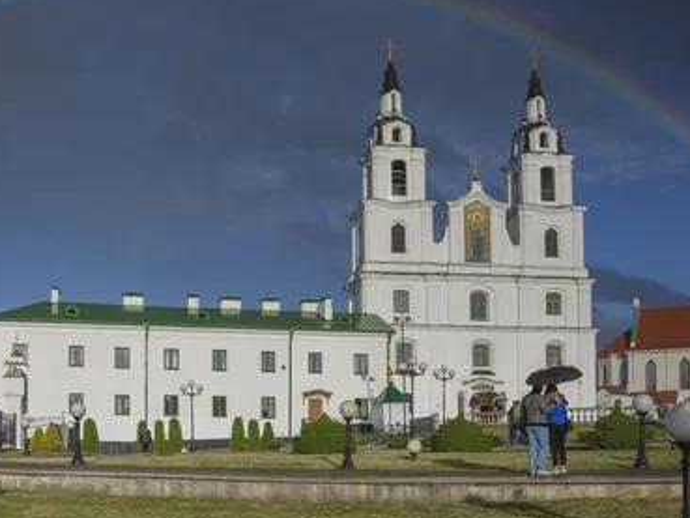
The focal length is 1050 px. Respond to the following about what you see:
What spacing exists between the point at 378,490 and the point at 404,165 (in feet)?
213

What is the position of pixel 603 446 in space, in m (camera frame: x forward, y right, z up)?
(28.69, 6.88, -5.00)

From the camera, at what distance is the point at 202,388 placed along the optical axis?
62386 mm

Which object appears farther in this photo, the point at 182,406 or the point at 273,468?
the point at 182,406

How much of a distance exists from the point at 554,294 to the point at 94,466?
204 feet

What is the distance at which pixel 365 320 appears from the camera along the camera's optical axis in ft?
232

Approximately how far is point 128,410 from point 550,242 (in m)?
35.4

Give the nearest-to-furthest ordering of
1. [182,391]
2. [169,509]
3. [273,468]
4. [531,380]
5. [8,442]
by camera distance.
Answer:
[169,509] < [273,468] < [531,380] < [8,442] < [182,391]

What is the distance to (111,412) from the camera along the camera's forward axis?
62.2 metres

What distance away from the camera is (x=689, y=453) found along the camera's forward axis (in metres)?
11.0

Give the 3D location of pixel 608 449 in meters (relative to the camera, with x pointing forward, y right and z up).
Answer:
(28.33, 6.94, -5.04)

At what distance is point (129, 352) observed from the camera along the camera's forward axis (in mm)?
63376

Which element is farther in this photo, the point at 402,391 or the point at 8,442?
the point at 402,391

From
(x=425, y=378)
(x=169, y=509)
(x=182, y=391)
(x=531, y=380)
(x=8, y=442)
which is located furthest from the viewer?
(x=425, y=378)

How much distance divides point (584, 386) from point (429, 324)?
469 inches

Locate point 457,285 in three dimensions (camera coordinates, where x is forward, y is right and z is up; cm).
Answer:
(7805, 820, -192)

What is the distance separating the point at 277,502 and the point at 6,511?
399cm

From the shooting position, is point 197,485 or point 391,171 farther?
point 391,171

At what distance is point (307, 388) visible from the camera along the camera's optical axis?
65.6 m

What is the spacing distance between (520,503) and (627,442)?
549 inches

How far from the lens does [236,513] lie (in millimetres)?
14666

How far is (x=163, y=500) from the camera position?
53.3 feet

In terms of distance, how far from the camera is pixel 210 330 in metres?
64.7
